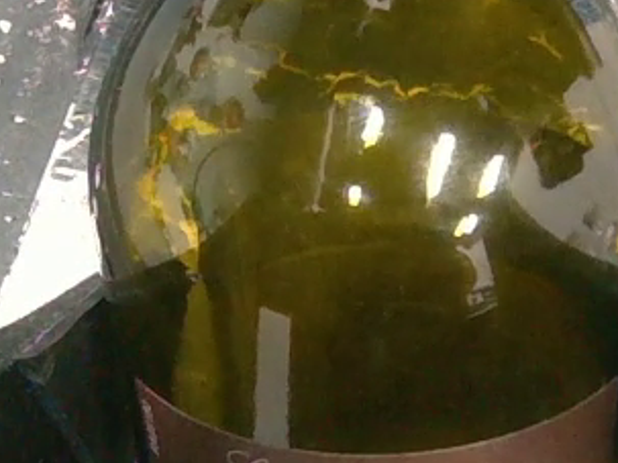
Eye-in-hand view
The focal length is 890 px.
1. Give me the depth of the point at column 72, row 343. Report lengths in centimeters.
about 10.8 centimeters
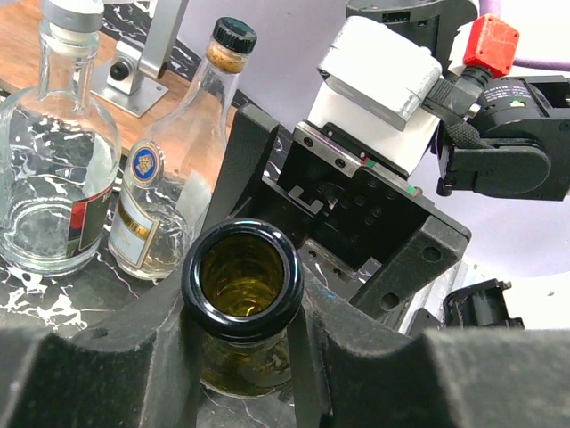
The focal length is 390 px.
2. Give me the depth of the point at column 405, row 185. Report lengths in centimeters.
about 19.0 centimeters
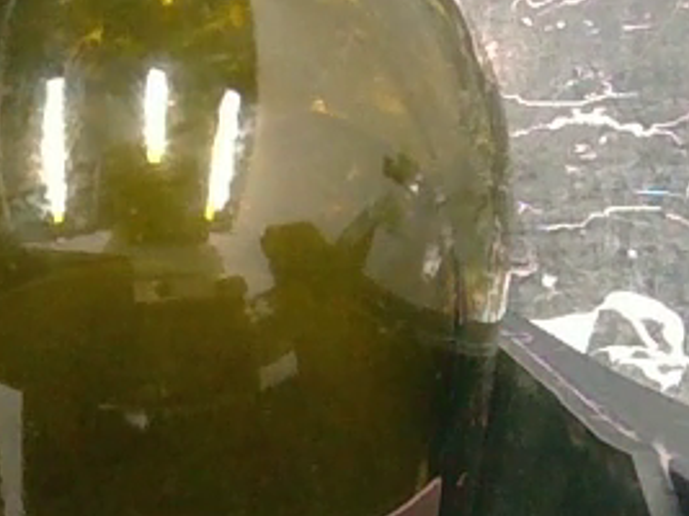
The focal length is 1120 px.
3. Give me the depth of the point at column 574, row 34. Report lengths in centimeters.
about 32.7 centimeters
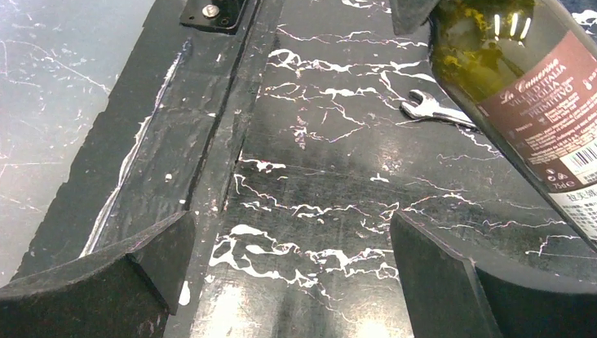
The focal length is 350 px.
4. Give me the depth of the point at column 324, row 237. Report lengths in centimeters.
about 29.9 centimeters
